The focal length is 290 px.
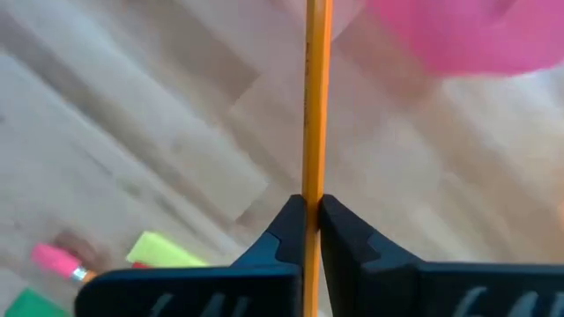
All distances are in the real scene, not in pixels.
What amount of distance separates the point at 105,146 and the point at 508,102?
0.866 feet

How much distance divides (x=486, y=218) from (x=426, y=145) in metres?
0.072

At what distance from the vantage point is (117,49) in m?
0.163

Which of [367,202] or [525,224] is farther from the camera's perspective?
[525,224]

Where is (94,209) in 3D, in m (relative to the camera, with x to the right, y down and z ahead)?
(-0.115, 0.029, 0.168)

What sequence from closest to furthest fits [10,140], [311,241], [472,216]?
[311,241], [10,140], [472,216]

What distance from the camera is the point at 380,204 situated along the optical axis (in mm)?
188

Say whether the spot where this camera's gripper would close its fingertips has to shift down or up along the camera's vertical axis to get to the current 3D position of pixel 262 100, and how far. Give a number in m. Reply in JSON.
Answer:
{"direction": "up", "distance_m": 0.054}

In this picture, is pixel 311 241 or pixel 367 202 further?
pixel 367 202

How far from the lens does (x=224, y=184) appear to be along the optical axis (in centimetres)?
17.6

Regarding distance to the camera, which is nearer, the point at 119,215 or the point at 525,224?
the point at 119,215

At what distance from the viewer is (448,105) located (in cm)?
18.9

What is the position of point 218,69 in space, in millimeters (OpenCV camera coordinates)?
(-42, -54, 170)

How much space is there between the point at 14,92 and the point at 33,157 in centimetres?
3.7

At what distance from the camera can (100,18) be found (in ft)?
0.526

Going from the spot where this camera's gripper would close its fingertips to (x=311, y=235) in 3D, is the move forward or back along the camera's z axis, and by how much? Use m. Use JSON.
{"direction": "back", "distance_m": 0.018}

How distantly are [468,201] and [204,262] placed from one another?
0.600 ft

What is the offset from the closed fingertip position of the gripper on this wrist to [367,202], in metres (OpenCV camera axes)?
(0.041, 0.010, 0.077)

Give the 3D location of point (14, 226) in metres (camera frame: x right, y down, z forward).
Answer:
(-0.158, 0.038, 0.163)

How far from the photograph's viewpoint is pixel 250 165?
0.176m

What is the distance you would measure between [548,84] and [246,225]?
0.232m

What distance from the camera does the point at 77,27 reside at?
159 mm

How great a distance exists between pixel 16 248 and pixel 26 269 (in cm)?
1.3

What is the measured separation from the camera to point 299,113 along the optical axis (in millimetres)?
177

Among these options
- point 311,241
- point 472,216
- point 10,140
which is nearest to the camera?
point 311,241

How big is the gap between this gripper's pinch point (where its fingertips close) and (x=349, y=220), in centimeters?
2.7

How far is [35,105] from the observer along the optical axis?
160 mm
